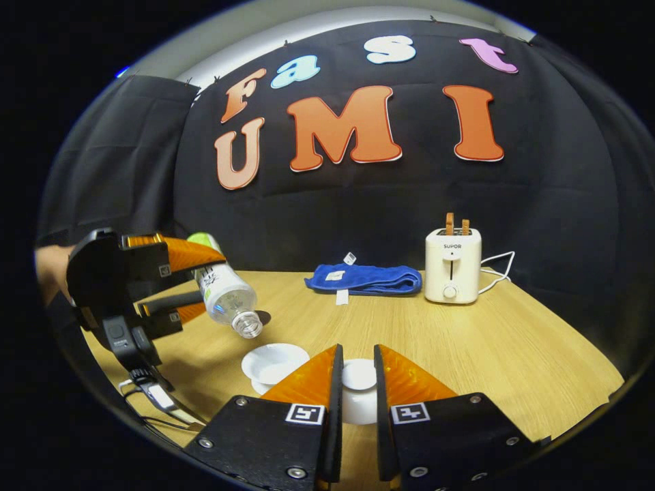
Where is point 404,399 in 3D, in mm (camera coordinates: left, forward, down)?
(-33, 73, 83)

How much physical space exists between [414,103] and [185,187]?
1.084 meters

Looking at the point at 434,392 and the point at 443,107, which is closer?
the point at 434,392

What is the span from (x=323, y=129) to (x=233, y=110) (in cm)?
54.5

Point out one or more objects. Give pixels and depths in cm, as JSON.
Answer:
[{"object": "lid", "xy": [359, 374], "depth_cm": 10.9}]

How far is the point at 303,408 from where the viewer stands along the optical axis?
0.067 m

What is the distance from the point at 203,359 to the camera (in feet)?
0.912

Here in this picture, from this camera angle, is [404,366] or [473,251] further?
[473,251]

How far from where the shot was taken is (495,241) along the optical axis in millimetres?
488

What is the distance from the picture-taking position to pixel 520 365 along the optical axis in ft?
0.500

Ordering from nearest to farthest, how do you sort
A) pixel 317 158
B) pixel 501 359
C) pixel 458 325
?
pixel 501 359, pixel 458 325, pixel 317 158

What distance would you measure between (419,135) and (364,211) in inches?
12.18

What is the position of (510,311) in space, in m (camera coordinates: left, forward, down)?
(-0.342, 0.288, 0.144)

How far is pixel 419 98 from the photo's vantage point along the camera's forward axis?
0.461 metres

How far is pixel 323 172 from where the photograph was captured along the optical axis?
2.160ft

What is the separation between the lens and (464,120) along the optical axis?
42.1 centimetres

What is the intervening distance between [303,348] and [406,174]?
0.547m

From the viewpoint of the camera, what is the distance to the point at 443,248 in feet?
1.242
